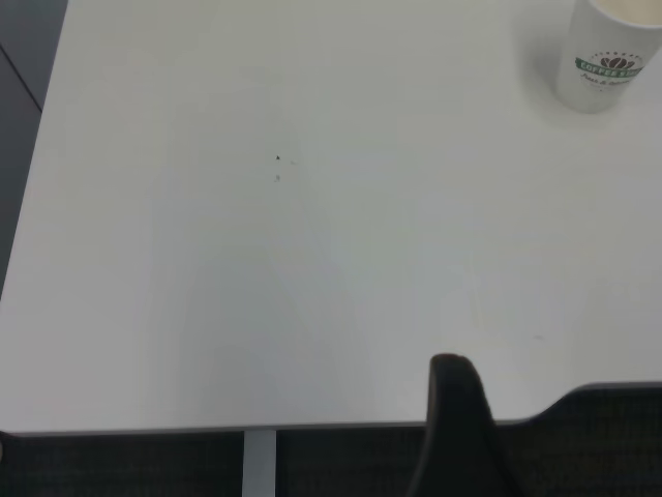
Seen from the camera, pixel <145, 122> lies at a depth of 59 centimetres.
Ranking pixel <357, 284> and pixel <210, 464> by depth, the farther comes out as pixel <210, 464>.
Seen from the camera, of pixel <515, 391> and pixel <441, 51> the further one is pixel <441, 51>.
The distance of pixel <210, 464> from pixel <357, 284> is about 90 centimetres.
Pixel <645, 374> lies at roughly 48 centimetres from the camera.
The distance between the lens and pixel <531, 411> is 47 centimetres.
